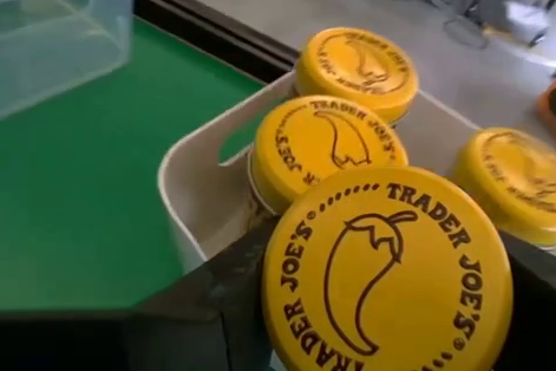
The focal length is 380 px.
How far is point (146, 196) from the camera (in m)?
0.211
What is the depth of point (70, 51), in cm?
22.0
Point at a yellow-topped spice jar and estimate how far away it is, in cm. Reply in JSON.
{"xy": [512, 173], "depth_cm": 13.9}
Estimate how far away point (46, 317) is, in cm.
3.4
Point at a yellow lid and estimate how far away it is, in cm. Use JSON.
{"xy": [387, 277], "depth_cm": 7.0}
